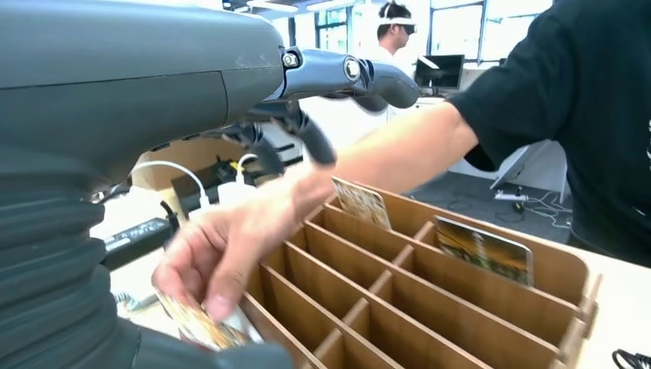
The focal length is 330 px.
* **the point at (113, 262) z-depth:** 41.3 cm
